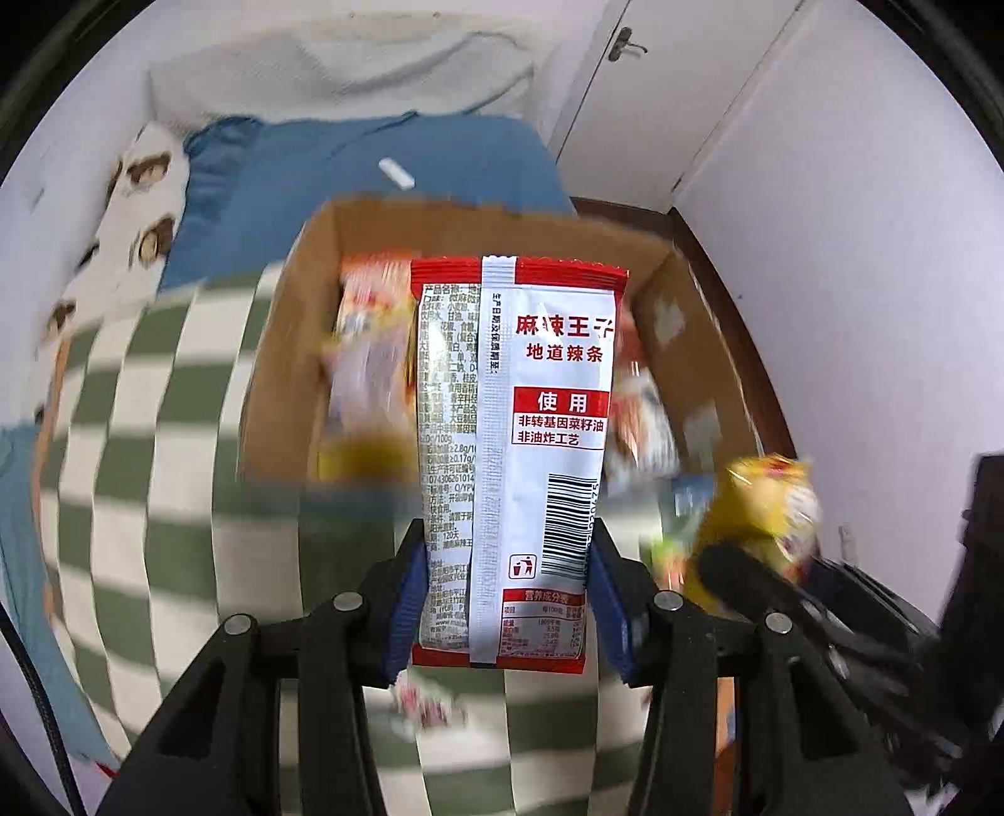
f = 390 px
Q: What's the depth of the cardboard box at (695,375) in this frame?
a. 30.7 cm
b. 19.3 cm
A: a
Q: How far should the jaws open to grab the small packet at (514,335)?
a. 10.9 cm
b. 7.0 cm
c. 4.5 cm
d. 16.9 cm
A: c
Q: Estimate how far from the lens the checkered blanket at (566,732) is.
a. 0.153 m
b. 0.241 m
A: b
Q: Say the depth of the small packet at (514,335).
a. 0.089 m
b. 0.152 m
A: a
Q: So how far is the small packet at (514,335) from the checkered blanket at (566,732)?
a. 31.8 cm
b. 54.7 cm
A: a
